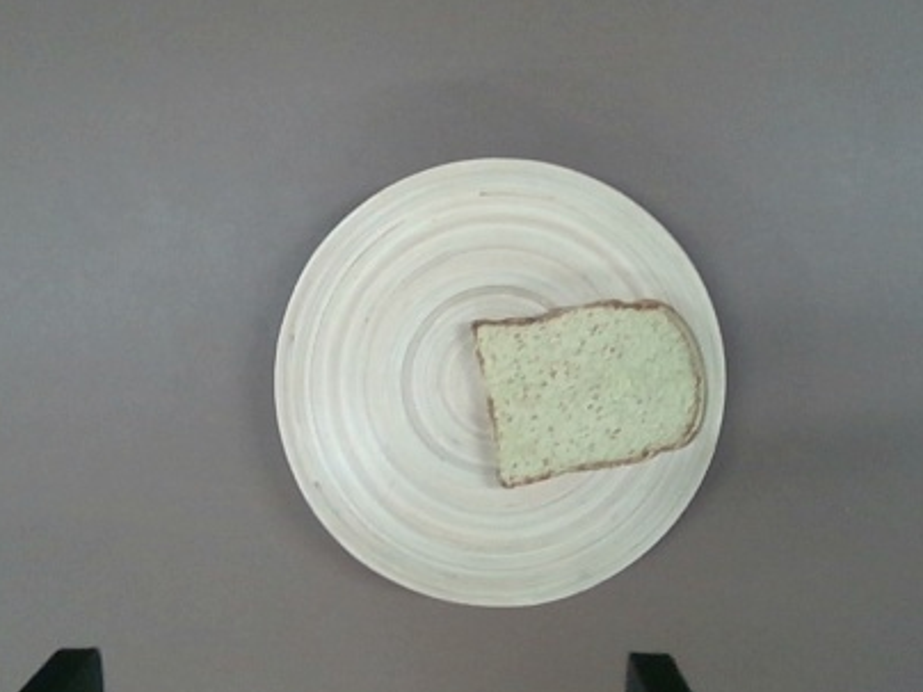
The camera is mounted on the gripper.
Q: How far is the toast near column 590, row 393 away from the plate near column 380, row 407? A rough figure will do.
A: 15 cm
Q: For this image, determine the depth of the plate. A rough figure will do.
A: 62 cm
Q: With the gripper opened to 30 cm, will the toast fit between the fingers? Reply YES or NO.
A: YES
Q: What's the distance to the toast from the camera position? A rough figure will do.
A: 59 cm
